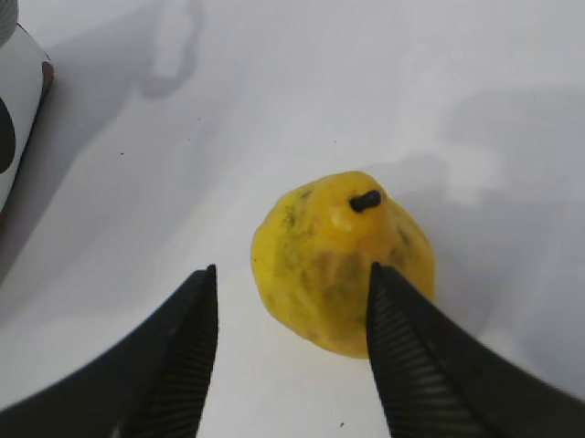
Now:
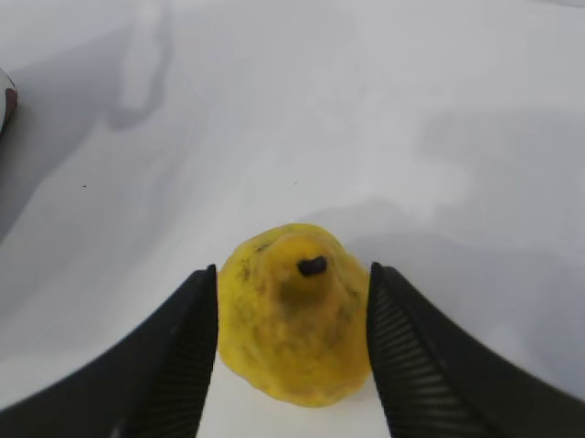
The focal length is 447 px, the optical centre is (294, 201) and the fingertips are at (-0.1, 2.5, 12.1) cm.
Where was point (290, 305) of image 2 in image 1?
[340, 244]
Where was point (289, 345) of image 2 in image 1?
[339, 289]
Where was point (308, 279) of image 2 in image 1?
[360, 215]
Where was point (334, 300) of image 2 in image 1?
[387, 238]
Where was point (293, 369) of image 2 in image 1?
[344, 315]
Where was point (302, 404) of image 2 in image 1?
[352, 354]
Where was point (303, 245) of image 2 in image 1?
[354, 181]
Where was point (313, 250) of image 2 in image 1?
[364, 185]
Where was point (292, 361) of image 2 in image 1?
[342, 307]
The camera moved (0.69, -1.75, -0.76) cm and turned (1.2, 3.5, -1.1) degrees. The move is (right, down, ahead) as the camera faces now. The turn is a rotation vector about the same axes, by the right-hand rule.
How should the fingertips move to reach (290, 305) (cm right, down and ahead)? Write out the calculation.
In image 1: (340, 244)
Lens distortion: small
With the camera's turn undone = (340, 244) rotated by (-1.2, -3.5, 1.1) degrees = (312, 254)
Shift in y = 254 - 305 = -51 px
Pixels from centre = 254 - 201 = 53 px
Depth = (focal length * move down - pixels from centre * move ahead) / shift = (447 * (-1.75) - 53 * (-0.76)) / (-51) = (-782.25 - (-40.28)) / (-51) = -741.97 / (-51) = 14.5 cm
Right of the camera = (x - centre x) * depth / focal length = (290 - 294) * 14.5 / 447 = -0.1 cm
Down from the camera = (y - centre y) * depth / focal length = (305 - 201) * 14.5 / 447 = 3.4 cm
From the fingertips = (right, down, depth) - fingertips = (-0.1, 3.4, 14.5) - (-0.1, 2.5, 12.1) = (0.0, 0.9, 2.4) cm
Would closing now pinch that exact spot? no
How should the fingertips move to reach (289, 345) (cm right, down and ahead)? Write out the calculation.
In image 1: (339, 289)
Lens distortion: small
With the camera's turn undone = (339, 289) rotated by (-1.2, -3.5, 1.1) degrees = (310, 299)
Shift in y = 299 - 345 = -46 px
Pixels from centre = 299 - 201 = 98 px
Depth = (focal length * move down - pixels from centre * move ahead) / shift = (447 * (-1.75) - 98 * (-0.76)) / (-46) = (-782.25 - (-74.48)) / (-46) = -707.77 / (-46) = 15.4 cm
Right of the camera = (x - centre x) * depth / focal length = (289 - 294) * 15.4 / 447 = -0.2 cm
Down from the camera = (y - centre y) * depth / focal length = (345 - 201) * 15.4 / 447 = 5.0 cm
From the fingertips = (right, down, depth) - fingertips = (-0.2, 5.0, 15.4) - (-0.1, 2.5, 12.1) = (-0.1, 2.5, 3.3) cm
Would closing now pinch that exact spot? no
